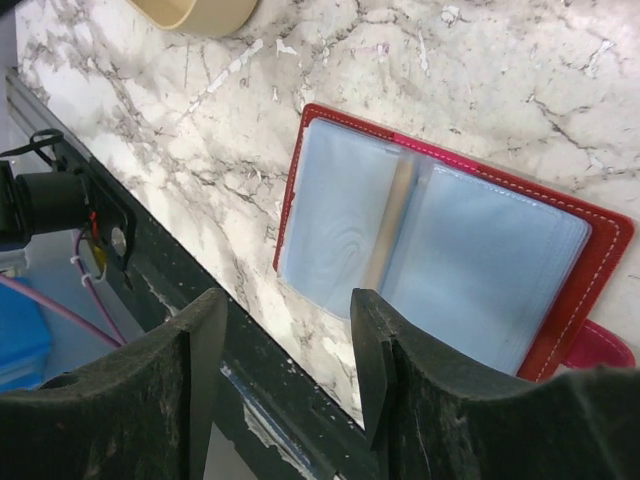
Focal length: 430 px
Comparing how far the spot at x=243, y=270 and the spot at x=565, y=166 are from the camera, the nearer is the spot at x=565, y=166.
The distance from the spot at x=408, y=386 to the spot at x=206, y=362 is 6 centimeters.
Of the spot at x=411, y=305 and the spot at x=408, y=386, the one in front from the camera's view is the spot at x=408, y=386.
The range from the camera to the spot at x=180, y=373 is 9 centimeters.
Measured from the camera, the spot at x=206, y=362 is 11 centimeters away.
